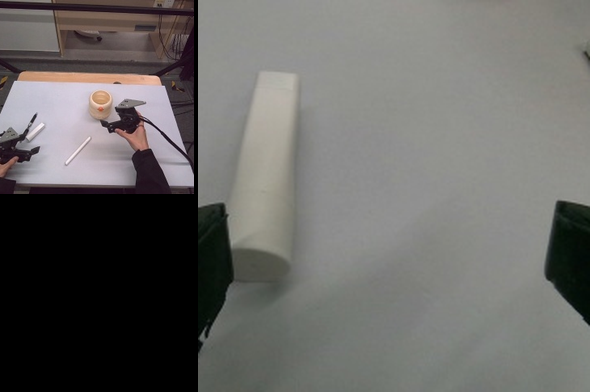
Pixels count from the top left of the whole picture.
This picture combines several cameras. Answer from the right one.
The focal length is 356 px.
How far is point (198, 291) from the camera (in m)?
0.07
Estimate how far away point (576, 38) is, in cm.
24.3
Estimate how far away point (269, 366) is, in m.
0.11
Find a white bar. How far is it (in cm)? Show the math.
Location: (265, 173)
Edge pixels: (235, 176), (292, 178)
Size in the image = sqrt((292 - 235)**2 + (178 - 176)**2) = 57 px
Real size ~ 2.0 cm
Depth = focal length * real size / size in the image = 356 * 2.0 / 57 = 12.5 cm
